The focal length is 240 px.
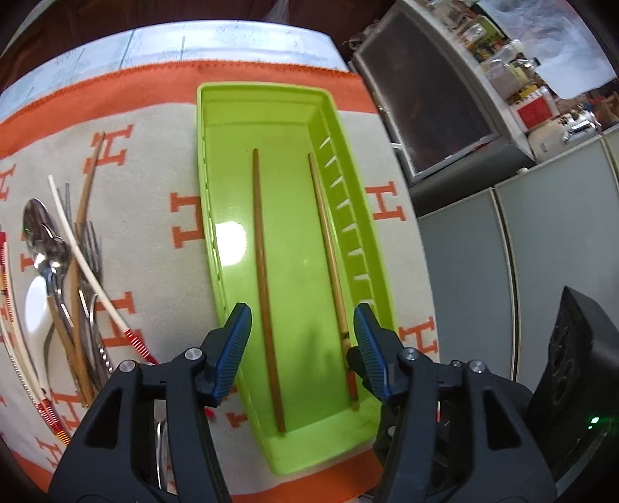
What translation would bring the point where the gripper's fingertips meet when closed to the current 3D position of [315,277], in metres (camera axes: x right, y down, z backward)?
(0.009, -0.009, -0.053)

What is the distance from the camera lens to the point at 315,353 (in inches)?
6.70

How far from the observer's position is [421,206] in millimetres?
631

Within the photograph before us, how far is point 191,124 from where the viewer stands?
174mm

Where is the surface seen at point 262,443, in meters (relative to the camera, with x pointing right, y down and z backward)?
(-0.025, 0.122, -0.105)

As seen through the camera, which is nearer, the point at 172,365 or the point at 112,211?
the point at 172,365

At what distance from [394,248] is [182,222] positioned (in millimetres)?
187

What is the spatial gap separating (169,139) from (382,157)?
0.695 feet

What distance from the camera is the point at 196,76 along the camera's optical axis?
0.605 feet

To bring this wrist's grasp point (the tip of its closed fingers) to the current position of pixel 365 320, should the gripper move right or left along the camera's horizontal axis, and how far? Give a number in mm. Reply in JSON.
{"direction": "right", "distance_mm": 29}

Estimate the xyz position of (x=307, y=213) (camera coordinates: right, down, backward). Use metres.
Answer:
(0.004, -0.024, -0.193)

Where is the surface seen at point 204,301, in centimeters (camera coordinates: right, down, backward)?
(-6.9, 4.1, -15.2)

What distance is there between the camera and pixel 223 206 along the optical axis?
16.9cm

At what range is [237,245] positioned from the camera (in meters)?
0.17

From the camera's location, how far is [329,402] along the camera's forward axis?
16.4 centimetres

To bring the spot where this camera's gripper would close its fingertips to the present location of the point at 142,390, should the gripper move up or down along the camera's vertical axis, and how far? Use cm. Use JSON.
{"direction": "down", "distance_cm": 1.7}

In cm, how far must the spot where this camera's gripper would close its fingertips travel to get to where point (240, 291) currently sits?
5.3

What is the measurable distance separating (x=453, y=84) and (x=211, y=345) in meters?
0.65

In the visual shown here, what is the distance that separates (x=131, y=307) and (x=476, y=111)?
646 millimetres

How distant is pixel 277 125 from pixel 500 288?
1.738 feet

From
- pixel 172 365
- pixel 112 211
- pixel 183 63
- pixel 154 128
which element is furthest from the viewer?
pixel 183 63

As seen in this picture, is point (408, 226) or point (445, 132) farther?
point (445, 132)

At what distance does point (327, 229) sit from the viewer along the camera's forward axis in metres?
0.19

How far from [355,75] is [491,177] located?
1.363 feet

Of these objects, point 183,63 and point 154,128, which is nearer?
point 154,128

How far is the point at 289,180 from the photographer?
0.19m

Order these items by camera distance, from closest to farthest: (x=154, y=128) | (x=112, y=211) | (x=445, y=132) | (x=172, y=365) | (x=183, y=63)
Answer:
(x=172, y=365)
(x=112, y=211)
(x=154, y=128)
(x=183, y=63)
(x=445, y=132)
